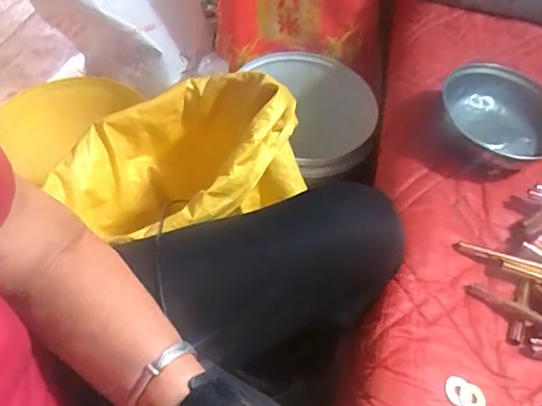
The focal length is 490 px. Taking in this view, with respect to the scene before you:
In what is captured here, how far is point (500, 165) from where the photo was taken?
1.705 feet

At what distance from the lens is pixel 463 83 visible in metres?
0.571

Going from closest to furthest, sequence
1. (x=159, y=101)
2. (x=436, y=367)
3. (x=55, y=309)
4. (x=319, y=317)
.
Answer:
1. (x=55, y=309)
2. (x=436, y=367)
3. (x=319, y=317)
4. (x=159, y=101)

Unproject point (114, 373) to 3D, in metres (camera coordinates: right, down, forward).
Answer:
(-0.100, 0.109, 0.319)

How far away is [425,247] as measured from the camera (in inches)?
18.48

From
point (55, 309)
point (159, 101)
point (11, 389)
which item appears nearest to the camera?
point (11, 389)

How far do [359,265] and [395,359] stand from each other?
0.276ft

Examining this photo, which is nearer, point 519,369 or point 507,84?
point 519,369

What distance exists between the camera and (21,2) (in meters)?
1.701

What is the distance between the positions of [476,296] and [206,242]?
254 millimetres

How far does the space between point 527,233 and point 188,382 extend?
1.170ft

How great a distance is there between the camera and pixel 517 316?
1.426 feet

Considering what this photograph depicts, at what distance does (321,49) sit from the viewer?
91.9 cm

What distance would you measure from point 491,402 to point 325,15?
728mm

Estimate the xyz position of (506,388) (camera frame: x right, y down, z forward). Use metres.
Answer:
(0.195, 0.153, 0.409)

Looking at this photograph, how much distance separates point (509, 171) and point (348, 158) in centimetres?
24.3

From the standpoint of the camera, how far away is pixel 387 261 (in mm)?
438

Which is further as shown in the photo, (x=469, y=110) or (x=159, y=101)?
(x=159, y=101)

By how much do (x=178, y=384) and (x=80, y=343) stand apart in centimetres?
7.3

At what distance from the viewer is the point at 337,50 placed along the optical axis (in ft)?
2.976

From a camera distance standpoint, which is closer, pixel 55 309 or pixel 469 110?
pixel 55 309

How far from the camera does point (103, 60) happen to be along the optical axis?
1065 mm

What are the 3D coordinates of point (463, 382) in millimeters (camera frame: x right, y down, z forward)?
(157, 145, 402)
